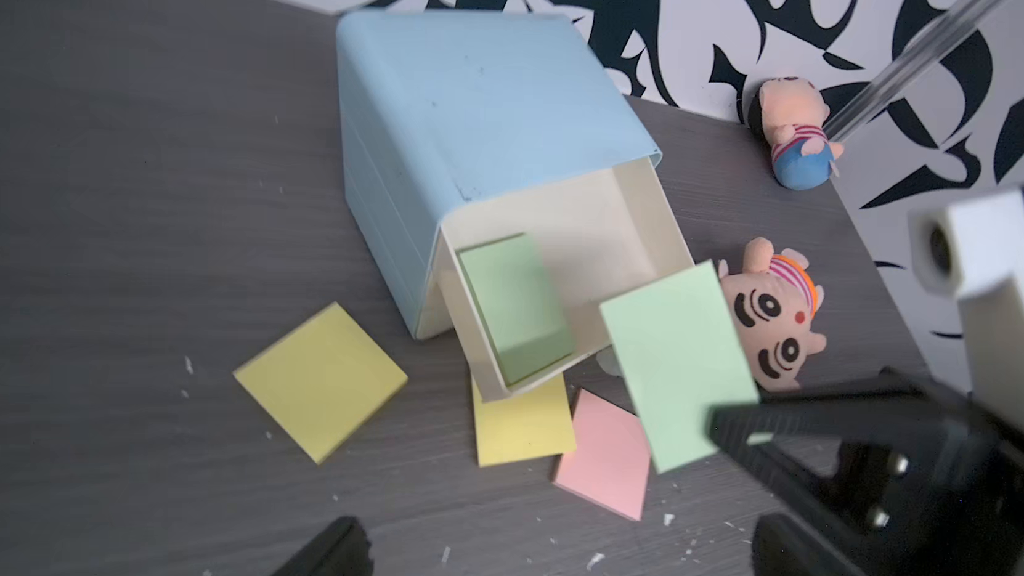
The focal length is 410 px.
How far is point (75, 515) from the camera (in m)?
0.221
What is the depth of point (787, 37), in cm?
61.9
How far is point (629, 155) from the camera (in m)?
0.266
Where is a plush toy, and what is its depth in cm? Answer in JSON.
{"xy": [774, 296], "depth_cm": 38.7}
